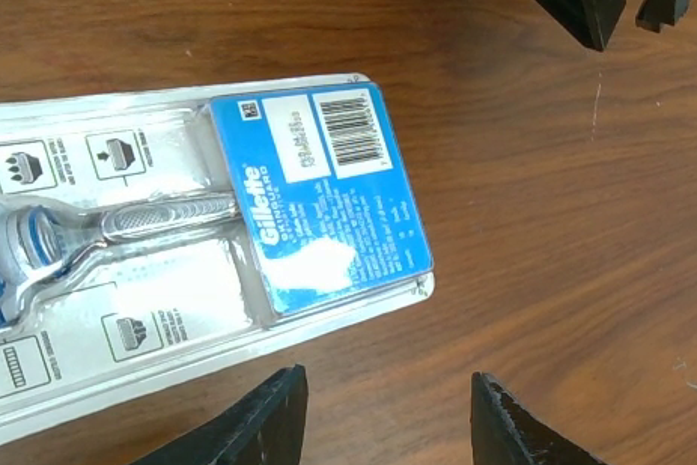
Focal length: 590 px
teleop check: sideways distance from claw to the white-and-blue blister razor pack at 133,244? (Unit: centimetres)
Left by 9.0 centimetres

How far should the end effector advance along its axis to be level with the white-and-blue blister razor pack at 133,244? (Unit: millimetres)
65 millimetres

